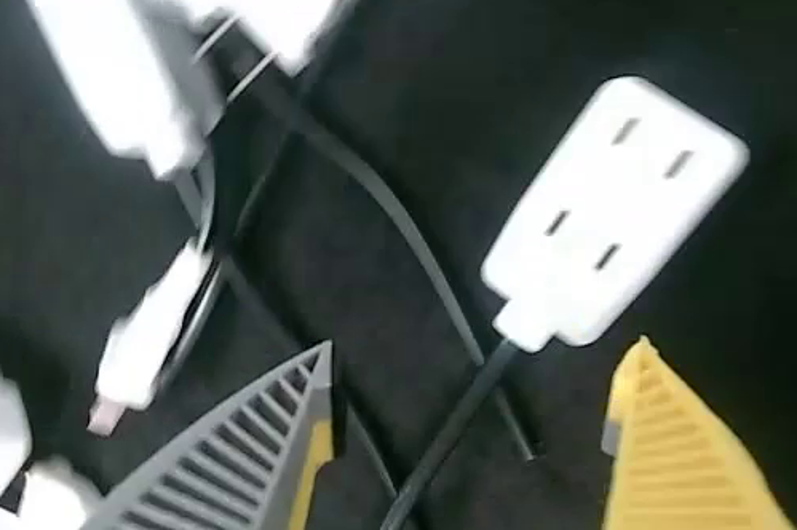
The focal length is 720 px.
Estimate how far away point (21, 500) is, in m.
0.215
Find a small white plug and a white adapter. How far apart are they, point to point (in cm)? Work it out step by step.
Small white plug: at (139, 342), depth ≈ 19.0 cm
White adapter: at (639, 166), depth ≈ 14.8 cm
Difference in the image plane ≈ 12.2 cm
Depth difference = 19.0 - 14.8 = 4.2 cm
Total distance = √(difference in the image plane² + depth difference²) = √(12.2² + 4.2²) = 12.9 cm
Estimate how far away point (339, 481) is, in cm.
18.8
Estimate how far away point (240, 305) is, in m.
0.198
